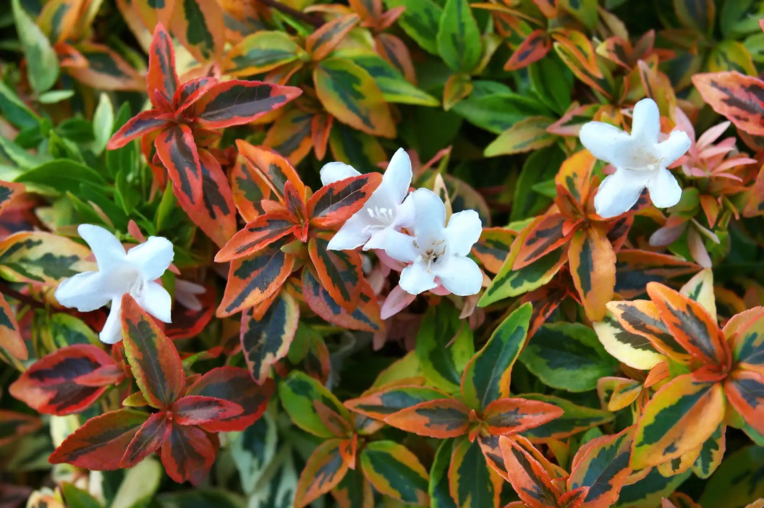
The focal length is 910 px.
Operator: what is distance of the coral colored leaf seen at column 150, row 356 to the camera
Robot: 18.2cm.
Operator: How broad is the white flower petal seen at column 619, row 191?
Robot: 0.7cm.
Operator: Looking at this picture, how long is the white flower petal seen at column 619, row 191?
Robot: 1.3cm.
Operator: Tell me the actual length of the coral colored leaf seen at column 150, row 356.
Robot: 2.4cm.
